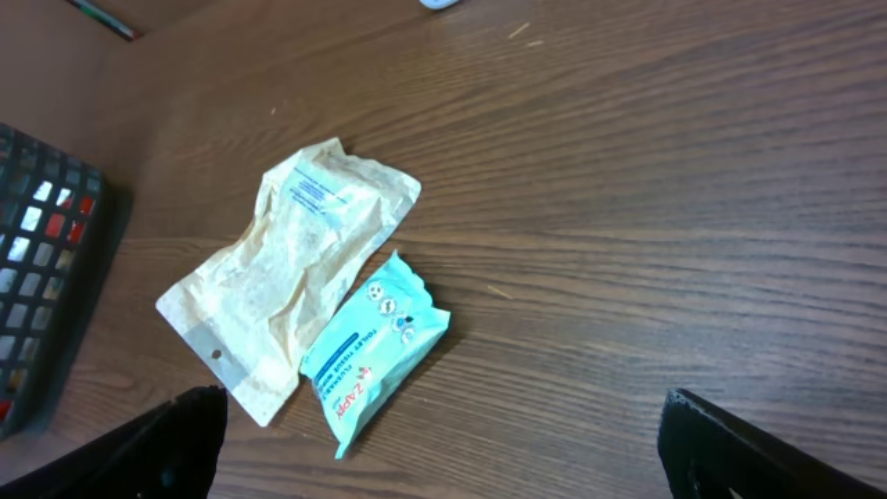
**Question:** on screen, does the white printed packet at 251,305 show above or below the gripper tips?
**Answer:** above

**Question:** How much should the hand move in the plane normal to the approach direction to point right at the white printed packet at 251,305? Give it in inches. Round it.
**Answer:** 6 in left, then 5 in down

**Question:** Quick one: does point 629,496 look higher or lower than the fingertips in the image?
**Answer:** lower

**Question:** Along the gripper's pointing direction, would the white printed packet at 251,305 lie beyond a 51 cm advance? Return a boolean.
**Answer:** false

